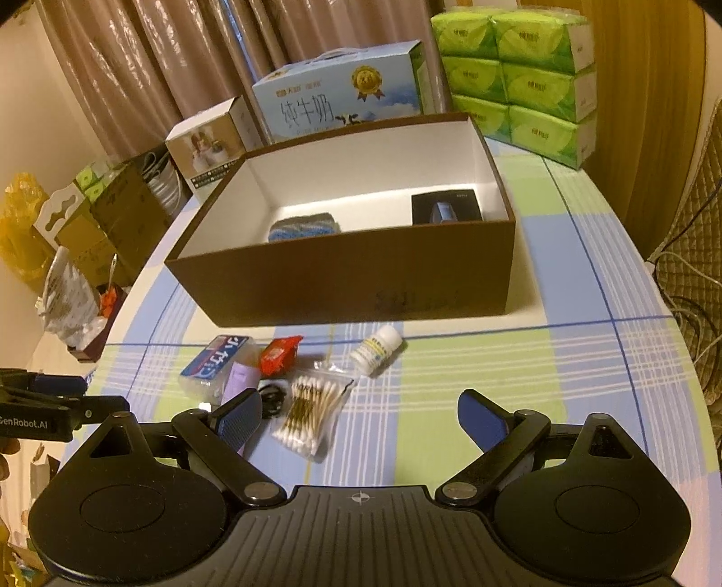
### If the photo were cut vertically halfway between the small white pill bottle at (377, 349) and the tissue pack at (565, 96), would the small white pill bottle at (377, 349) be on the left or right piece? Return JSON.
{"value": "left"}

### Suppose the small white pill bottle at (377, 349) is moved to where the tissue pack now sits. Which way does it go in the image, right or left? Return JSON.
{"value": "right"}

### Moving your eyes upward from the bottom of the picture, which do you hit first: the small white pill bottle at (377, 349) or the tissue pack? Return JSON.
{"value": "the small white pill bottle"}

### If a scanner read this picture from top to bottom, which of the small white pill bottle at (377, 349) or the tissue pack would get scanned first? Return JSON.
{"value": "the tissue pack"}

